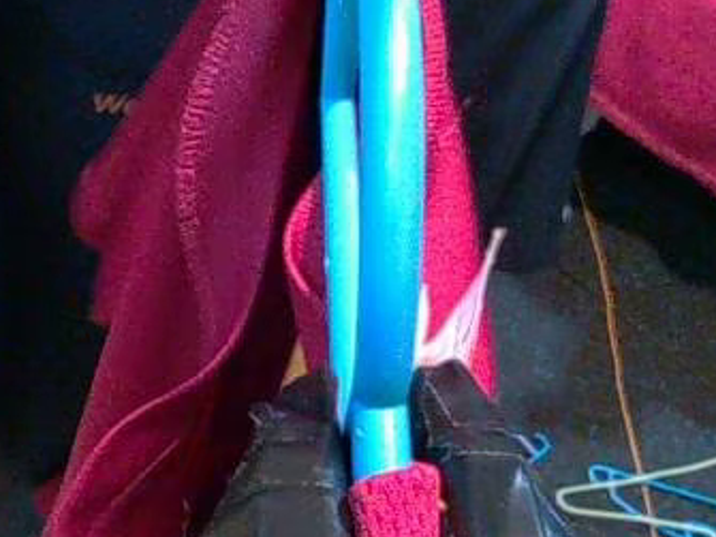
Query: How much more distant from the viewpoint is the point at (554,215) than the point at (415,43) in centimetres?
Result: Around 44.7 cm.
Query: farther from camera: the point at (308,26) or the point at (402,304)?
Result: The point at (308,26).
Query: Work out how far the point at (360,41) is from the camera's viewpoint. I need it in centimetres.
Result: Around 10.3 cm.
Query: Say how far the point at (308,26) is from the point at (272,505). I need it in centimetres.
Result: Around 7.3 cm.
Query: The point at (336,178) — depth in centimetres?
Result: Around 10.3 cm.
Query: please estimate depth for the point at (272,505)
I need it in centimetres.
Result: Around 7.2 cm.
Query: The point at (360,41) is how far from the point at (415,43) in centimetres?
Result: Around 0.7 cm.
